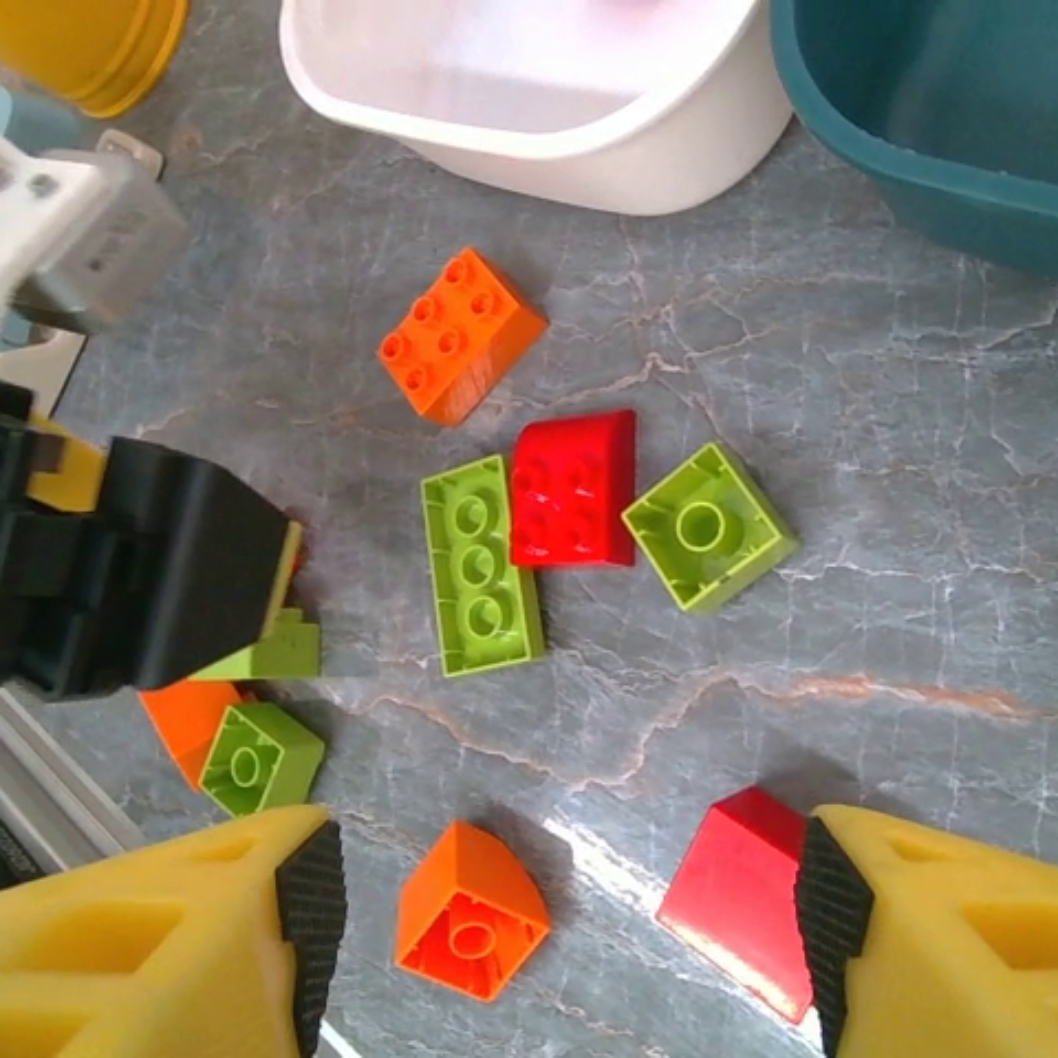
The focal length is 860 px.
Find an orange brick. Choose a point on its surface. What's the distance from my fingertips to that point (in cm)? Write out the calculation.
Where the fingertips would meet: at (570, 845), depth ≈ 9.3 cm
Orange brick: at (472, 904), depth ≈ 24.0 cm
Forward = object depth - fingertip depth = 24.0 - 9.3 = 14.7 cm
Right of the fingertips ≈ -2.7 cm
Down from the fingertips ≈ 7.2 cm
Straight-line distance = √(forward² + right² + down²) = √(14.7² + (-2.7)² + 7.2²) = 16.6 cm
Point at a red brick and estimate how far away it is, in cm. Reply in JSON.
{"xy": [746, 893], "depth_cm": 19.3}
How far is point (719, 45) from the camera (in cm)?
18.6
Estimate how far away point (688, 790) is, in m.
0.235
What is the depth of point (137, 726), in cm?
35.2
